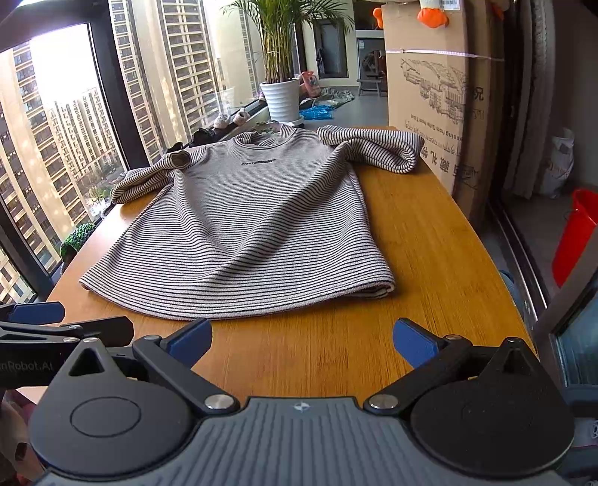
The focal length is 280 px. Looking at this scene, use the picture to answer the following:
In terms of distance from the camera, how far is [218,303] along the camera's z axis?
8.84 inches

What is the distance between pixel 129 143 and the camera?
0.996 meters

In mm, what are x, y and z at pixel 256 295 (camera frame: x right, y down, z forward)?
(-37, 34, 225)

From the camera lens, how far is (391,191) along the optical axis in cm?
33.6

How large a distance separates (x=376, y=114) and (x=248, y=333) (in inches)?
105.81

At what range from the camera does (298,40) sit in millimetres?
3086

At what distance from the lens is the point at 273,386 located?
0.173m

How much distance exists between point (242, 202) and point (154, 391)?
1.009 ft

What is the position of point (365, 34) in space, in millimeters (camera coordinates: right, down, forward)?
(881, -3015, 2891)

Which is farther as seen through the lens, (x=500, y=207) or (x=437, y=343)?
(x=500, y=207)

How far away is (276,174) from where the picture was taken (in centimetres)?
39.1

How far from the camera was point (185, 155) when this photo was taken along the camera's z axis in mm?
451

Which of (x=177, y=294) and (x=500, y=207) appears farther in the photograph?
(x=500, y=207)

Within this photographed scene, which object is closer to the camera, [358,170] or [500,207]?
[358,170]

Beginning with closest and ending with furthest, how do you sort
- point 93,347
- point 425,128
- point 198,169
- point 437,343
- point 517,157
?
point 93,347 → point 437,343 → point 198,169 → point 425,128 → point 517,157

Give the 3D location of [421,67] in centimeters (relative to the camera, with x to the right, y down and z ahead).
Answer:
(39.5, -61.4, 70.3)

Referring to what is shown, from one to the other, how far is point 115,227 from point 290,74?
2.130m

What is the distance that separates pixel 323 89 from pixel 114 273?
393.9 cm

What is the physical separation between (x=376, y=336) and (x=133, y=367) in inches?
6.40

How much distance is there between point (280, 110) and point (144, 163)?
1.315 m

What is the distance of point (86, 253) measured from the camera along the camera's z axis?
1.071ft

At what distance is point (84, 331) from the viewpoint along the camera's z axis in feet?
0.364

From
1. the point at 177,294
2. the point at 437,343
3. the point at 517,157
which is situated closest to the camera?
the point at 437,343
